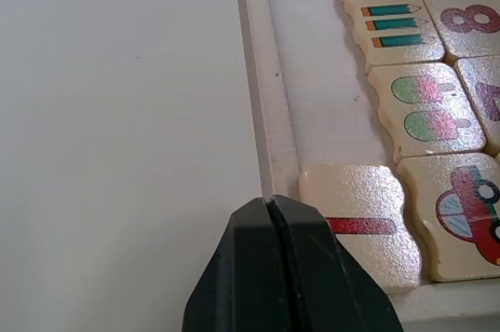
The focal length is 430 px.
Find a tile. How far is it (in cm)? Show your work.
Location: (464, 210)
Edge pixels: (448, 156), (489, 277)
Span in the image = √((489 - 448)² + (277 - 156)²) = 128 px
Physical span ≈ 3.6 cm
Distance from the camera = focal length × physical span / span in the image = 430 × 3.6 / 128 = 12.1 cm
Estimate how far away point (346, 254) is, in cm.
7.5
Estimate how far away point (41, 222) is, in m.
0.122
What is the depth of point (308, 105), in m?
0.139
